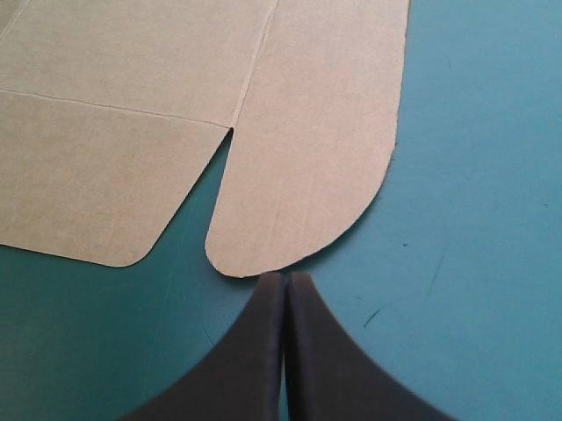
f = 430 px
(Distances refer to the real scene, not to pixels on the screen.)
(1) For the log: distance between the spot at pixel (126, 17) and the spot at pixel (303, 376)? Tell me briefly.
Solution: approx 27.7 centimeters
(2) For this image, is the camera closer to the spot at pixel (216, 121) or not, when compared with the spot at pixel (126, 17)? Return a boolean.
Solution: true
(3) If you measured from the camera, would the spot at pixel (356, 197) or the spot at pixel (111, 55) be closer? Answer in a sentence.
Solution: The nearer one is the spot at pixel (356, 197).
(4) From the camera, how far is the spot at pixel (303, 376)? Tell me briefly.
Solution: 7.2 centimeters, roughly.
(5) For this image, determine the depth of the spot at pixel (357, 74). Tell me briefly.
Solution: About 25.2 centimeters from the camera.
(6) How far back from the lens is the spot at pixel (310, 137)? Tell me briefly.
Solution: Close to 23.4 centimeters.
